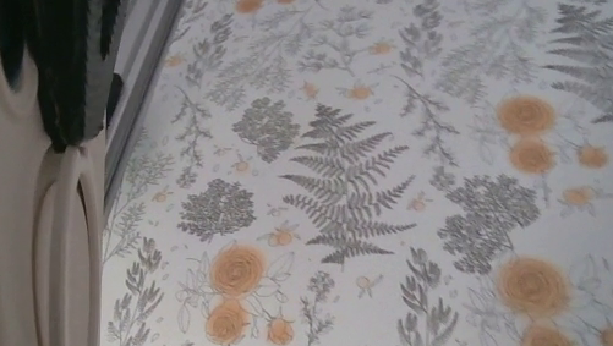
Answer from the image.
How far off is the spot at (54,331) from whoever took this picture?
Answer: 6.9 cm
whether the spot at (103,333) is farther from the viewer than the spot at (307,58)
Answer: No
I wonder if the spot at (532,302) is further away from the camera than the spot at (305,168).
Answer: No
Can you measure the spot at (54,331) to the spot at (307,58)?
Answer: 45.7 cm
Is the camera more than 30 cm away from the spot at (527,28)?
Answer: Yes
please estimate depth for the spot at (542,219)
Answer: 37.2 cm
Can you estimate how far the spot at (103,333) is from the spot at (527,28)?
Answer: 43.1 cm
